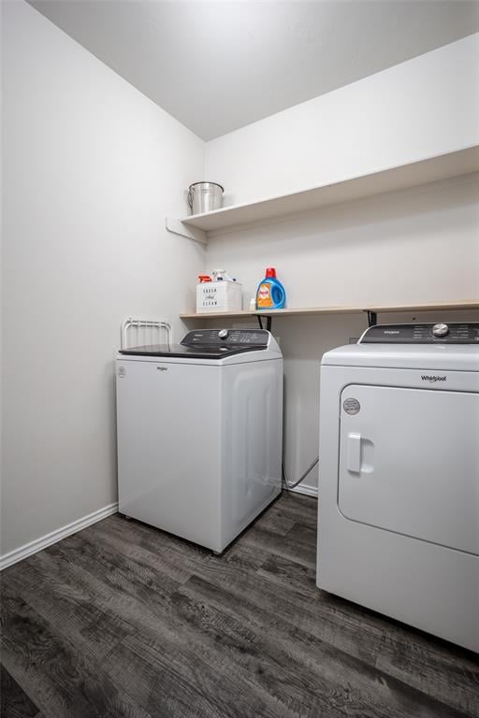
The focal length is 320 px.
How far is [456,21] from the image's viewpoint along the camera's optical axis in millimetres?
1488

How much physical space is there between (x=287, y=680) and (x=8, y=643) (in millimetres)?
907

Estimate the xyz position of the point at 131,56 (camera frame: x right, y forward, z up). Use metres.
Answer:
(-0.57, 1.69, 1.59)

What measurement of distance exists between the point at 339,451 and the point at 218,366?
59 centimetres

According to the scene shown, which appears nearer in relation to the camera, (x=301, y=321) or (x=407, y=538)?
(x=407, y=538)

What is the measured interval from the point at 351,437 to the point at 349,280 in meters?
1.10

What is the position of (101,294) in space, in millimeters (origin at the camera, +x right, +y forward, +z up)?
(-750, 1748, 348)

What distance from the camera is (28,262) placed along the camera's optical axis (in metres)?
1.43

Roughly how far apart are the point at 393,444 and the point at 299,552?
2.63 feet

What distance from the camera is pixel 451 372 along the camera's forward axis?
0.99 m

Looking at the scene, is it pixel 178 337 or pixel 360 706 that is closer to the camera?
pixel 360 706

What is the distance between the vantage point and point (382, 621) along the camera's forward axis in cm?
115

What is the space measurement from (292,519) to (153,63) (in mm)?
2608

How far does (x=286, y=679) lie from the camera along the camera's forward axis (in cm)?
95

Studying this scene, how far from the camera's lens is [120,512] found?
1.82 meters

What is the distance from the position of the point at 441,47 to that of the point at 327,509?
2.27 meters

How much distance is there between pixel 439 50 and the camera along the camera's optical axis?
162 cm

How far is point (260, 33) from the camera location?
156 cm

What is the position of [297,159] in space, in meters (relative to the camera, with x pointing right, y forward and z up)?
(0.37, 2.05, 1.27)

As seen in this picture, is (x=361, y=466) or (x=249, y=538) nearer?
(x=361, y=466)

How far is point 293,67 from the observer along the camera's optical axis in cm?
176

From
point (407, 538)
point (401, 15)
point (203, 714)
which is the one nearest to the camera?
point (203, 714)

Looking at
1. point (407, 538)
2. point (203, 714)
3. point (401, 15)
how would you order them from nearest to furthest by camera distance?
point (203, 714)
point (407, 538)
point (401, 15)
